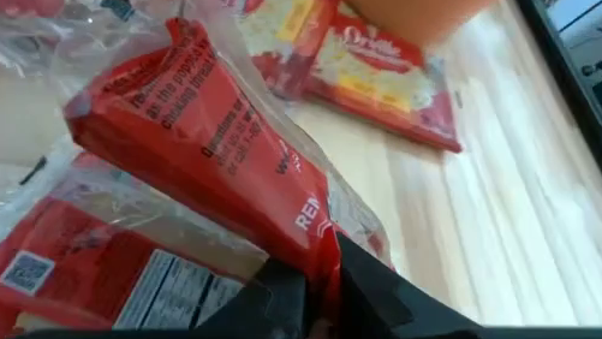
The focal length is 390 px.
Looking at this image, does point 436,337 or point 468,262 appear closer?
point 436,337

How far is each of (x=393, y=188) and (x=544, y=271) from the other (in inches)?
5.50

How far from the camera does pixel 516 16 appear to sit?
513mm

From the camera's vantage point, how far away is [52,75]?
19.5 centimetres

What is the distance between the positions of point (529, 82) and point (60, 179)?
464 millimetres

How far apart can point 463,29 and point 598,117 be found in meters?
0.17

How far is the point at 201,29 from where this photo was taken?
0.304ft

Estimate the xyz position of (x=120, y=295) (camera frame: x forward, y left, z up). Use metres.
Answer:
(0.127, 0.061, -0.042)

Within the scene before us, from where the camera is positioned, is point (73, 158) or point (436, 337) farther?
point (73, 158)

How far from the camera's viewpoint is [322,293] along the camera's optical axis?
87 mm

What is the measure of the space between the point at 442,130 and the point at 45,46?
0.26m

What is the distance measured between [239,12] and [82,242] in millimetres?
185

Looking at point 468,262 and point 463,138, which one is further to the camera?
point 463,138

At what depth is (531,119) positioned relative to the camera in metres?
0.40

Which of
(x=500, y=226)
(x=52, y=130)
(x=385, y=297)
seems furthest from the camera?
(x=500, y=226)

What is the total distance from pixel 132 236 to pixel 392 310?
0.354 feet

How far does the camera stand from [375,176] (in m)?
0.27

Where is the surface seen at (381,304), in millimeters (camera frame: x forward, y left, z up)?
(66, -14, -23)

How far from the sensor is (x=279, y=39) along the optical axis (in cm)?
26.0

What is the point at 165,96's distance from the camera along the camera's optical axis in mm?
81

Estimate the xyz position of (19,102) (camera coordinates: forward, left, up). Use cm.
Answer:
(18.4, 13.8, 3.3)

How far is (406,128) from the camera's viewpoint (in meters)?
0.29

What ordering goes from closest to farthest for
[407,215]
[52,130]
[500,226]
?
[52,130], [407,215], [500,226]
